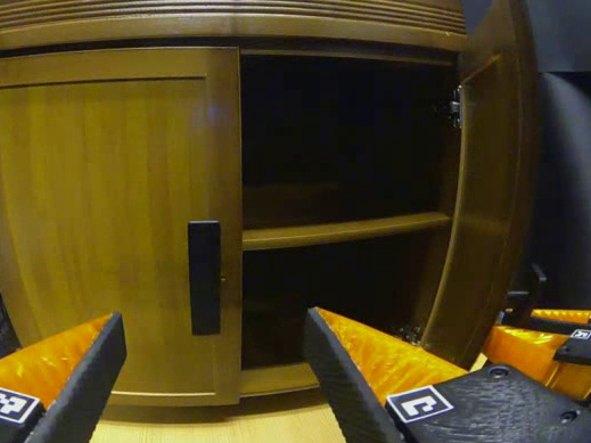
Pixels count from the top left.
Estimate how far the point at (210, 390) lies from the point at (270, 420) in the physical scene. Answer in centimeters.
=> 12 cm
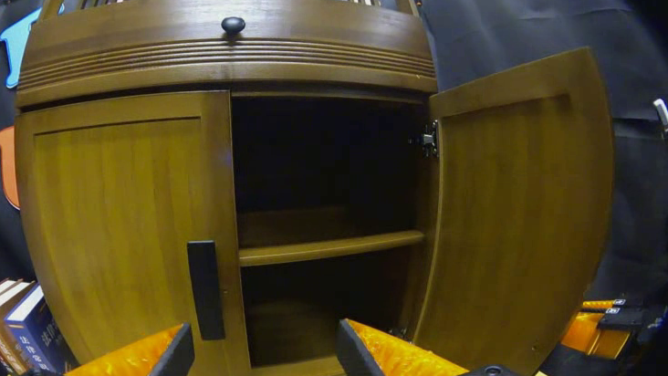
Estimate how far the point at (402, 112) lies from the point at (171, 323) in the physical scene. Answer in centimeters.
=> 49 cm
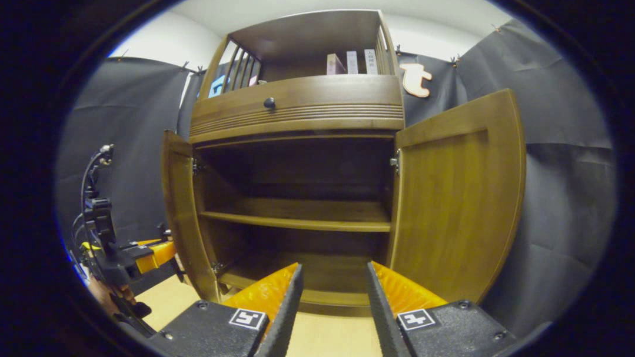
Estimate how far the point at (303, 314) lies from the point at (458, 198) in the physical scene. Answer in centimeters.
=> 59 cm
